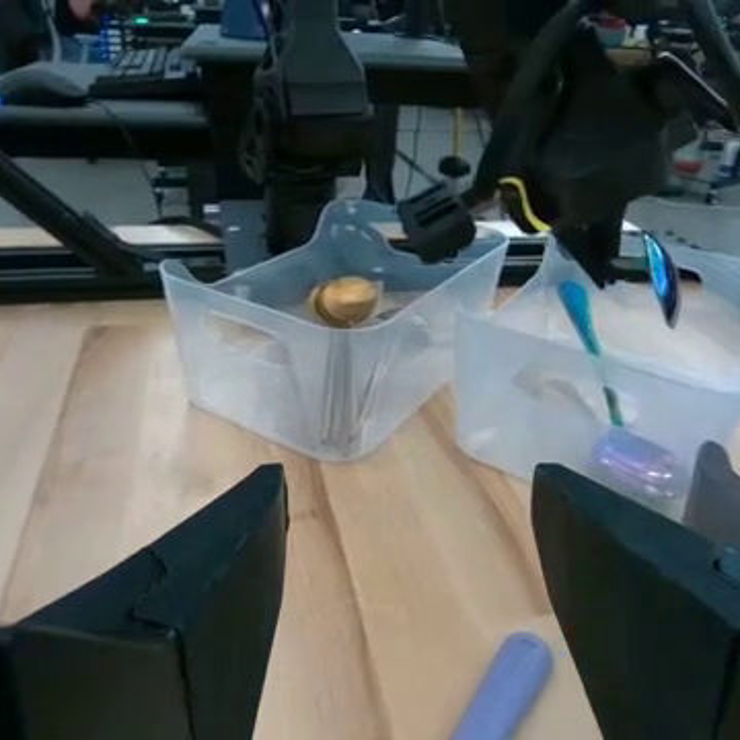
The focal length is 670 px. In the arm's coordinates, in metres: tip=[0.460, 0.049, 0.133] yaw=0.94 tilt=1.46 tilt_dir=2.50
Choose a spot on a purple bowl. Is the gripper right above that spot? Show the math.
Purple bowl: pixel (634, 461)
Spot straight below the gripper: below the picture
Offset right in the picture ≈ 0.118 m
Offset up in the picture ≈ 0.158 m
Picture right, in the arm's axes = (cos(yaw), sin(yaw)) = (cos(0.94), sin(0.94)) = (0.590, 0.808)
Picture up, in the arm's axes = (-sin(yaw), cos(yaw)) = (-0.808, 0.590)
Move = offset right * picture right + offset up * picture up = 0.118 * (0.590, 0.808) + 0.158 * (-0.808, 0.590) = (-0.058, 0.189) m
Target = tip + move = (0.460, 0.049) + (-0.058, 0.189) = (0.402, 0.238) m
Distance to move = sqrt((-0.058)^2 + 0.189^2) = 0.198 m
Lined up (within 0.02 m)? 0.198 >= 0.02, so no
